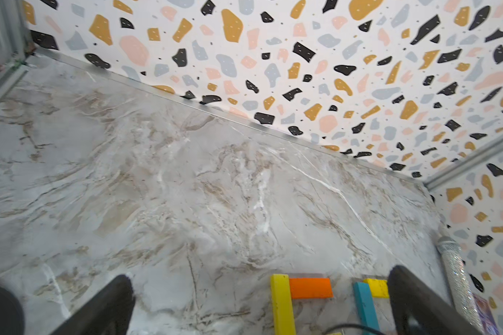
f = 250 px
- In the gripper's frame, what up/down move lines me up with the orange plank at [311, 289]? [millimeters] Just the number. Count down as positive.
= 312
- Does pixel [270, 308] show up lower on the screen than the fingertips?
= yes
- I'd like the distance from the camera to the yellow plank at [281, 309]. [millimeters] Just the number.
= 384
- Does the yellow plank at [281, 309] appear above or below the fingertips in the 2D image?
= below
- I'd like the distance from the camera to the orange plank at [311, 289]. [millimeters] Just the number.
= 426
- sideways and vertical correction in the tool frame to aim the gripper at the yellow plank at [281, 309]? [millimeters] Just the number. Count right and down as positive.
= 48, 299
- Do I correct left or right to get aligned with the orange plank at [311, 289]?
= right
